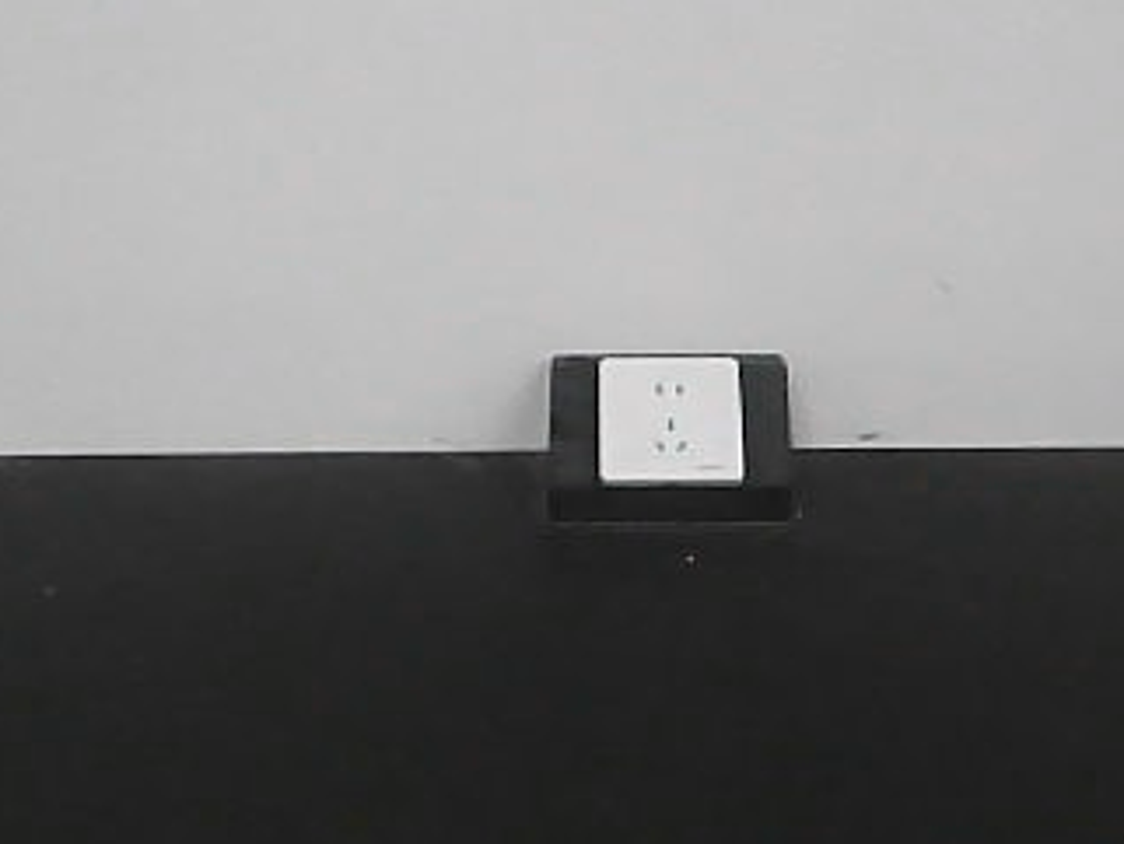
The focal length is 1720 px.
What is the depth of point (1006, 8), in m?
0.99
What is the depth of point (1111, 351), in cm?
108.2
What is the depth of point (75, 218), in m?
1.04
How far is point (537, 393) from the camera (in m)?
1.10
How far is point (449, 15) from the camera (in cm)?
98.6
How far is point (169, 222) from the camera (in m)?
1.03
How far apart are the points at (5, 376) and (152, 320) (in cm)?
10.6
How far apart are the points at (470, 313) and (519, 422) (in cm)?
8.0
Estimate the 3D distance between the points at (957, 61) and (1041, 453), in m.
0.26
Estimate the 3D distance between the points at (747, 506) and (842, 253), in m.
0.17
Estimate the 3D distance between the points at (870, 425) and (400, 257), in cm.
31.5
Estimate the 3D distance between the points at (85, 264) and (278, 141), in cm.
14.7
